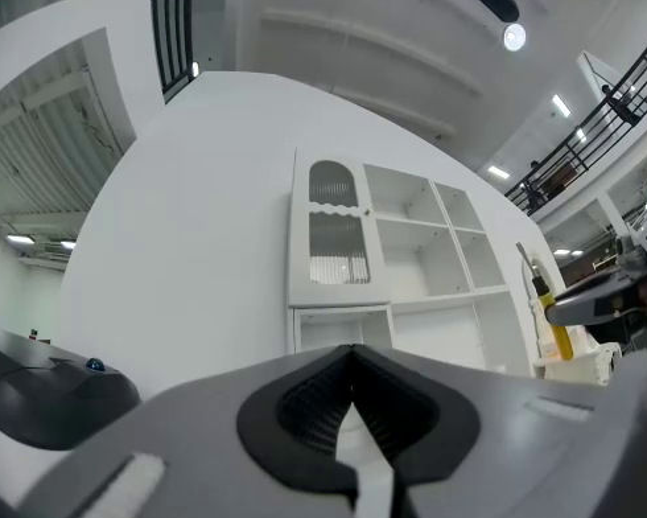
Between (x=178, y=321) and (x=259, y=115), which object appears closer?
(x=178, y=321)

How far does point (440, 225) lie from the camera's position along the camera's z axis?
779mm

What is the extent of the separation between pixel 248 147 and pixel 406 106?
492.8 cm

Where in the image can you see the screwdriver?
(545, 300)

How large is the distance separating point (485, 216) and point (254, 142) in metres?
1.901

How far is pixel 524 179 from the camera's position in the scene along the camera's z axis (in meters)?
3.291

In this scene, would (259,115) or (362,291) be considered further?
(259,115)

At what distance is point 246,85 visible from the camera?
1500mm

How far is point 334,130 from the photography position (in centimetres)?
137.6

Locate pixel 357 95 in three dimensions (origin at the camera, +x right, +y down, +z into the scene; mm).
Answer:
(687, -3913, 3879)

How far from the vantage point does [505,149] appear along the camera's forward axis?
3.694 meters

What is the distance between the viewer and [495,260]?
779 mm

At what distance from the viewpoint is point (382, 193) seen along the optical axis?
1028 millimetres

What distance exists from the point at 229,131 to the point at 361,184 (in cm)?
101.6

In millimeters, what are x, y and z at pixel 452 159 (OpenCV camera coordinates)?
(1355, -1079, 1710)

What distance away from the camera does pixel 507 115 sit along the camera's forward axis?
3150 millimetres

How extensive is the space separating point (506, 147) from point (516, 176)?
108.2cm

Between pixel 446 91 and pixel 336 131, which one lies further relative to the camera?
pixel 446 91
